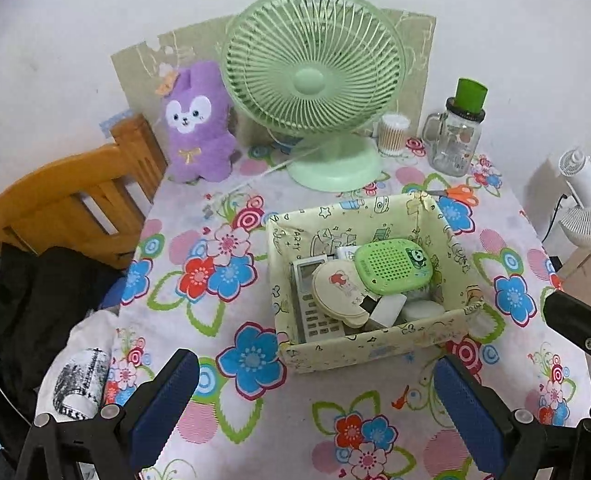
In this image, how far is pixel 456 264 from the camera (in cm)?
26.2

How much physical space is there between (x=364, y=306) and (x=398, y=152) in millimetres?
362

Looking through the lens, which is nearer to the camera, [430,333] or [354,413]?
[430,333]

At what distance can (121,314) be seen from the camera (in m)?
0.364

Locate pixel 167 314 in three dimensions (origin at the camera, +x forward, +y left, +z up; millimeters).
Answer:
(357, 181, -99)

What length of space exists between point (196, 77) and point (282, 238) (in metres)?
0.343

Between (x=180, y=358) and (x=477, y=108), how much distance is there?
1.680 feet

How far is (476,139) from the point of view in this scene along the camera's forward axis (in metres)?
0.403

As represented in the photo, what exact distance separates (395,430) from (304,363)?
0.134 m

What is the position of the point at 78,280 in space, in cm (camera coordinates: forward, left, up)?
(66.6, 66.2, -10.0)

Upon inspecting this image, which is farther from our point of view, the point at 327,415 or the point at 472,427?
the point at 327,415

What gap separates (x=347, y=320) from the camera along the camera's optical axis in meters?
0.276

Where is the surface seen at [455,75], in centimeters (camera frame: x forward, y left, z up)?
(44.4, -31.7, 35.2)

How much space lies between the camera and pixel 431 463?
208mm

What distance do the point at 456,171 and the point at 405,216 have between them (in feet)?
0.776

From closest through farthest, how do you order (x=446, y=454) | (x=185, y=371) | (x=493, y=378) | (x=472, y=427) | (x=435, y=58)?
(x=472, y=427)
(x=185, y=371)
(x=446, y=454)
(x=493, y=378)
(x=435, y=58)

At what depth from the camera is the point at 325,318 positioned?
0.303 metres

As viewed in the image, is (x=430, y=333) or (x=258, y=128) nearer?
(x=430, y=333)

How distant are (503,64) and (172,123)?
0.677 metres

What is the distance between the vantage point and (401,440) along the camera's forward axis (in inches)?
9.15

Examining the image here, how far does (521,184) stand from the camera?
0.660 metres

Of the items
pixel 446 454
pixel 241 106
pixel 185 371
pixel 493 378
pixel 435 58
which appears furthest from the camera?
pixel 435 58

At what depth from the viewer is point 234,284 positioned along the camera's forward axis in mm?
376
